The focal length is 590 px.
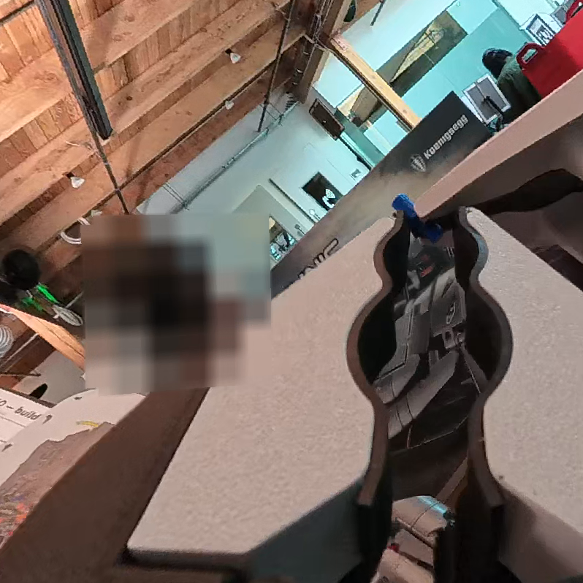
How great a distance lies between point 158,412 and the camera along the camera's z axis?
0.087m

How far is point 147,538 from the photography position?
0.232ft

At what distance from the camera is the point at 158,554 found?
0.069 meters

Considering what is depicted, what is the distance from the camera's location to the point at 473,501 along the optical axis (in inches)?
2.76

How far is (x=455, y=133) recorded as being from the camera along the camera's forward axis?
0.583 meters

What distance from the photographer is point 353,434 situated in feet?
0.254

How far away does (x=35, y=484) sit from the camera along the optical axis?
489mm
